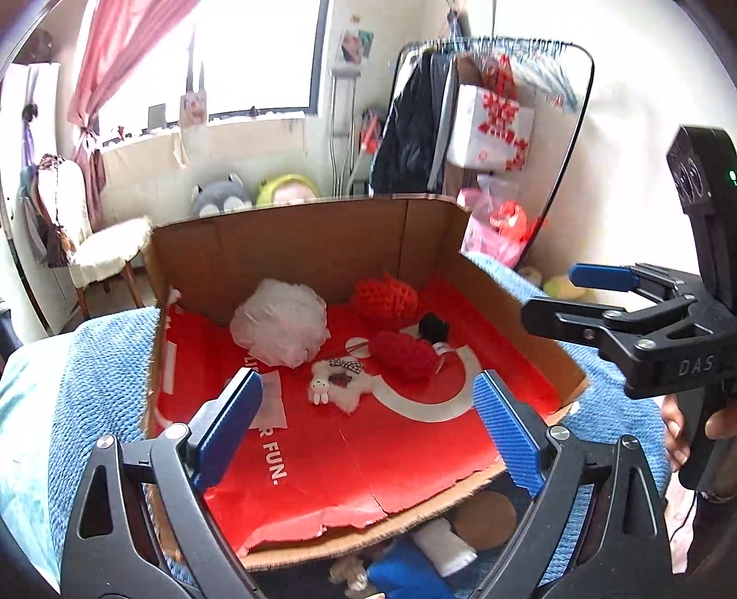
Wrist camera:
**Question:** Hey, how would you shift the small white toy near (339, 381) so it ends up where the cardboard box near (326, 244) is? Use the camera's left/right, up/down and forward/back. (in millimetres) Positive means right and down and forward.
**Answer:** [-18, -134, 50]

**Question:** From this view, does the small white toy appear narrower than 30mm? Answer yes or no.
**Answer:** No

